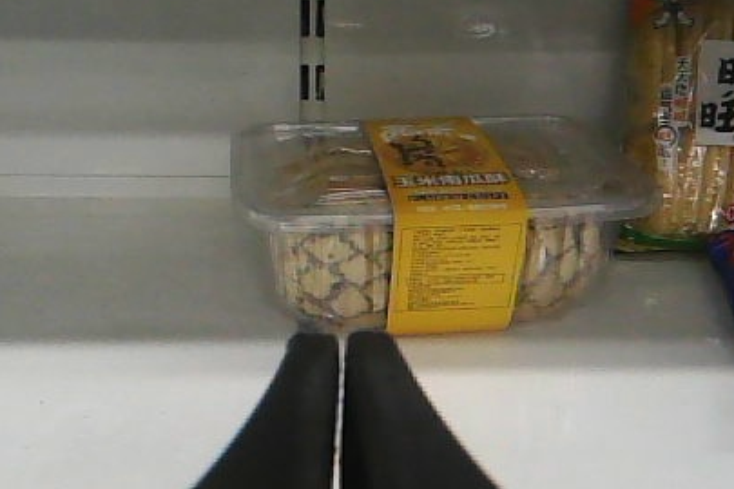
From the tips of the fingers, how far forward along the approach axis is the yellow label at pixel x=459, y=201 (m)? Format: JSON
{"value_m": 0.338}
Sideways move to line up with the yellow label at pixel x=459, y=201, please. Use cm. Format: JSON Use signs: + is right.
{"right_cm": 6.4}
